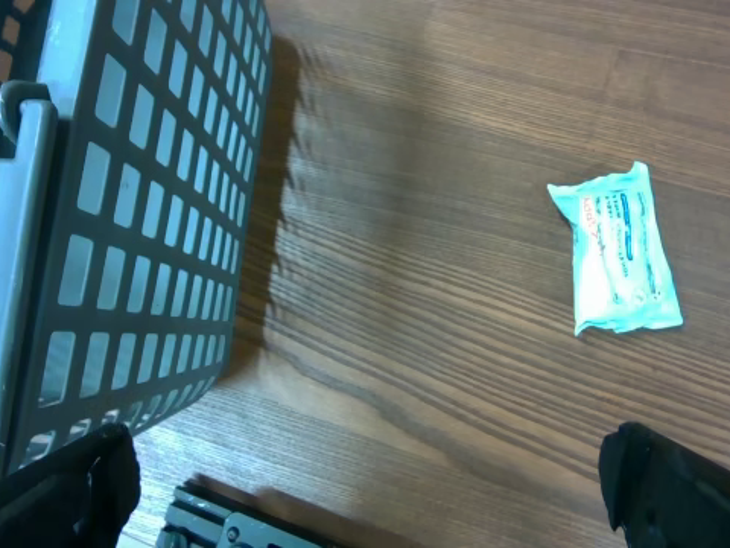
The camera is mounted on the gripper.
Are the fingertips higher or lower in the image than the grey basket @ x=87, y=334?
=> Lower
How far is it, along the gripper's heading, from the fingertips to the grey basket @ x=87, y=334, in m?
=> 0.095 meters
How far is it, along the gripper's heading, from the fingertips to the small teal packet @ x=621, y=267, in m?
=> 0.253 meters
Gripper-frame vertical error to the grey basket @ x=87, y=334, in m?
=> Down by 0.036 meters
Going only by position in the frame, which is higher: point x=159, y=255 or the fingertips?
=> Point x=159, y=255
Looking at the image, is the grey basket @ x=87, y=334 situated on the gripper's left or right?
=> Left
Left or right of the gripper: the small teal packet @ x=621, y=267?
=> Right
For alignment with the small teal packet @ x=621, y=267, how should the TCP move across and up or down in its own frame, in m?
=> Right by 0.178 meters, down by 0.080 meters
